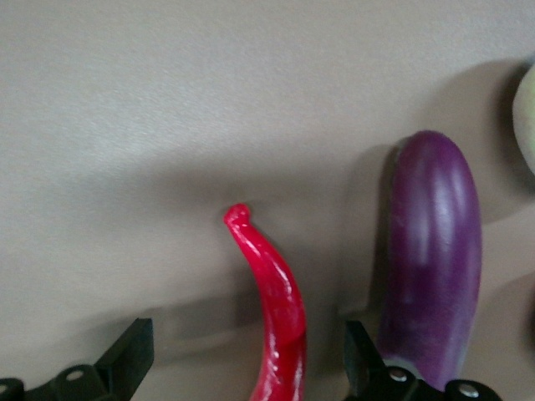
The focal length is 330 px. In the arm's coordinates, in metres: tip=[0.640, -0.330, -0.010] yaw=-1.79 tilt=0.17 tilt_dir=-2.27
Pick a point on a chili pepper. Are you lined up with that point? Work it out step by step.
Chili pepper: pixel (281, 378)
Spot straight below the gripper: (249, 325)
Error right in the picture ≈ 0.011 m
Error up in the picture ≈ -0.014 m
Picture right, in the arm's axes = (cos(yaw), sin(yaw)) = (cos(-1.79), sin(-1.79)) = (-0.217, -0.976)
Picture up, in the arm's axes = (-sin(yaw), cos(yaw)) = (0.976, -0.217)
Move = error right × picture right + error up × picture up = 0.011 × (-0.217, -0.976) + (-0.014) × (0.976, -0.217) = (-0.016, -0.008) m
Target = tip + move = (0.640, -0.330) + (-0.016, -0.008) = (0.624, -0.338) m
Length of the move = √((-0.016)² + (-0.008)²) = 0.018 m
Lined up (within 0.02 m)? 0.018 < 0.02, so yes
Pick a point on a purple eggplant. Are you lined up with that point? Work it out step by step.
Purple eggplant: pixel (435, 219)
Spot straight below the gripper: (249, 325)
Error right in the picture ≈ 0.077 m
Error up in the picture ≈ 0.058 m
Picture right, in the arm's axes = (cos(yaw), sin(yaw)) = (cos(-1.79), sin(-1.79)) = (-0.217, -0.976)
Picture up, in the arm's axes = (-sin(yaw), cos(yaw)) = (0.976, -0.217)
Move = error right × picture right + error up × picture up = 0.077 × (-0.217, -0.976) + 0.058 × (0.976, -0.217) = (0.040, -0.088) m
Target = tip + move = (0.640, -0.330) + (0.040, -0.088) = (0.680, -0.418) m
Length of the move = √(0.040² + (-0.088)²) = 0.097 m
Lined up (within 0.02 m)? 0.097 ≥ 0.02, so no
